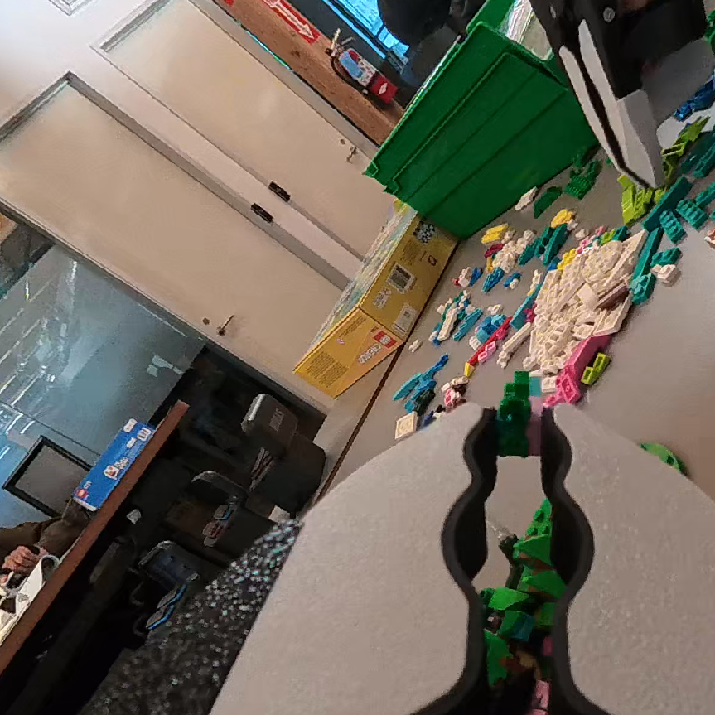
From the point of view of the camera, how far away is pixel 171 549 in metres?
0.627

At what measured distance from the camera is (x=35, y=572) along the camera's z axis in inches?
76.87

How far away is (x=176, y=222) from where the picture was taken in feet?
15.516

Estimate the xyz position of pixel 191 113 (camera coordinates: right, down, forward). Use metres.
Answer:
(-0.971, -1.517, 5.067)

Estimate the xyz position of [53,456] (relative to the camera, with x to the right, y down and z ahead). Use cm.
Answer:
(-102.5, 39.2, 265.7)

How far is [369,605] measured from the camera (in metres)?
0.080

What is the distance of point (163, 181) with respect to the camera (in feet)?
15.773

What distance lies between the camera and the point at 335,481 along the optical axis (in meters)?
0.626

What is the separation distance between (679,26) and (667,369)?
0.595 ft

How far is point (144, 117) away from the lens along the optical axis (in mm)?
4859

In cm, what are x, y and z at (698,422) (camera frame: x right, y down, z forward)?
(12.2, 2.3, 21.7)

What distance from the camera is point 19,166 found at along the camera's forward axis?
4468mm

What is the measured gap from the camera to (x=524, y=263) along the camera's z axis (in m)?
0.524
